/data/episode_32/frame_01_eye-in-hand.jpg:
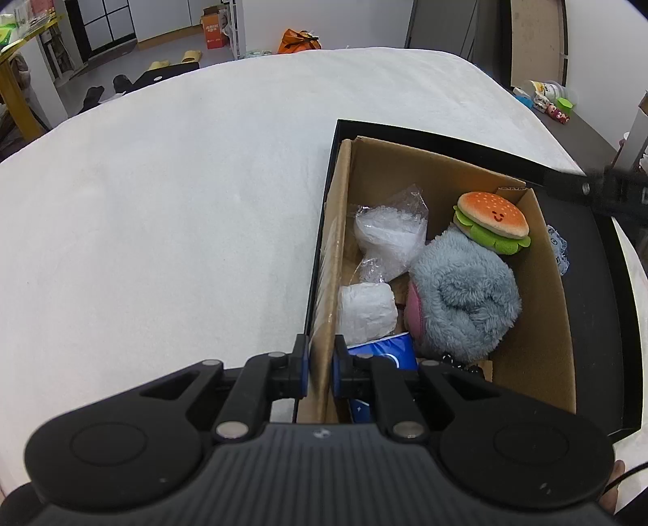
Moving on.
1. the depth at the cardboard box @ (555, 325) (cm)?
13.8
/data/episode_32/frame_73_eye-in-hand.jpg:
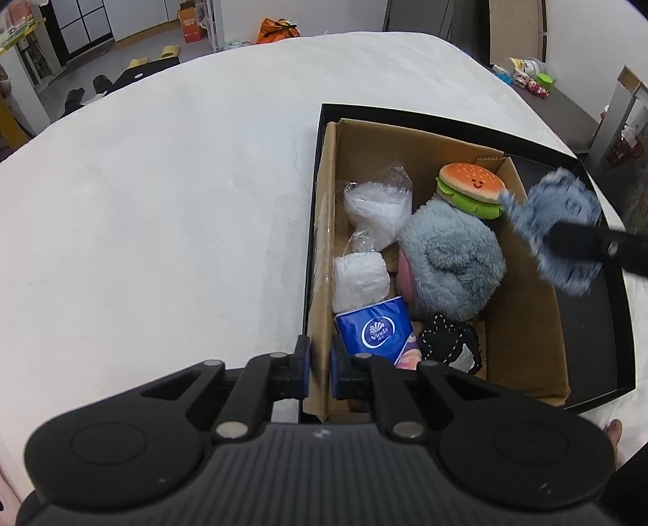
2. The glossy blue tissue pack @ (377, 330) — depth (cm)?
18.8
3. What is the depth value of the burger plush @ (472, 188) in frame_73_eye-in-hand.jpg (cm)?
18.0
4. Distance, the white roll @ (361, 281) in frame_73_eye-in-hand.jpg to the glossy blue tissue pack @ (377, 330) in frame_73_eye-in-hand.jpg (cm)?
3.4
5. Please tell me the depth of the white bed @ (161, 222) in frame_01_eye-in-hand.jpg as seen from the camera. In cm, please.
27.0
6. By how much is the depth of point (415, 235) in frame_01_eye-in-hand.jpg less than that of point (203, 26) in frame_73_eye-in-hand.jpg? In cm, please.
108.4
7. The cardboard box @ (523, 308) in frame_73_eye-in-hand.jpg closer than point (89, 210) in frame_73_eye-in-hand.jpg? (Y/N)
Y
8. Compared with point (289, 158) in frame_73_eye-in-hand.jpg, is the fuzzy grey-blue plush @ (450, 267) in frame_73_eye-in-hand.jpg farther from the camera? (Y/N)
N
